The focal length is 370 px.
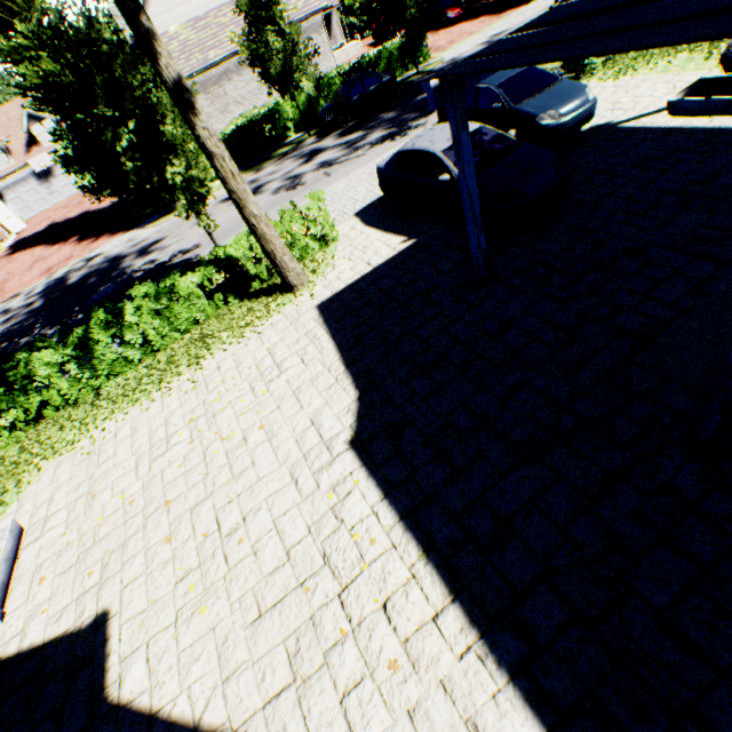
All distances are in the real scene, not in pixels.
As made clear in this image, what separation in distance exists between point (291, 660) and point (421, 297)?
5932 mm

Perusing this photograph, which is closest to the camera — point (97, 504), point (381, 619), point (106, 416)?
point (381, 619)

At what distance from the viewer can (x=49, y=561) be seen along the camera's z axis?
19.6 ft

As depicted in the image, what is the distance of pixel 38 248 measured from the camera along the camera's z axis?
82.3 feet

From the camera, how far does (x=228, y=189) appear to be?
775 cm

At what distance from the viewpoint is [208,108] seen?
77.3ft

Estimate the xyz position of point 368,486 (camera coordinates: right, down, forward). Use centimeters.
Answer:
(4, 161, 488)

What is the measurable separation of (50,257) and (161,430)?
2383cm

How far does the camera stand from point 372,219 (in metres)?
10.7

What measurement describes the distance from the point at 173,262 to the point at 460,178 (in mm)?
12814

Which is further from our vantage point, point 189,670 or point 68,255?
point 68,255

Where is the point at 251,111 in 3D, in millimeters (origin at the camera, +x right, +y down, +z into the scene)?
(-7621, -16872, 24266)

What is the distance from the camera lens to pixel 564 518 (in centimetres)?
383

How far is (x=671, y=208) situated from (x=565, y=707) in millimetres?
7606

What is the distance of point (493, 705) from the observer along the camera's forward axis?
309 centimetres

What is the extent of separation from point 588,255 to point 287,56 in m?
20.1

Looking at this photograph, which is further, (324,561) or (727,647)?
(324,561)

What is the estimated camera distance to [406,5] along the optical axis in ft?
66.1

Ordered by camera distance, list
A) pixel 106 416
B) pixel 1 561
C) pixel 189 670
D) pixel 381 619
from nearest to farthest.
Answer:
1. pixel 1 561
2. pixel 381 619
3. pixel 189 670
4. pixel 106 416

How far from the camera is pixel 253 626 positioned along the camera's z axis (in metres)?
4.19

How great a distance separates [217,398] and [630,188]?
930cm

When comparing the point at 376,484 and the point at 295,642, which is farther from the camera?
the point at 376,484

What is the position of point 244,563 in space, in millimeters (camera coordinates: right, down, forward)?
(-1583, 2565, 4758)
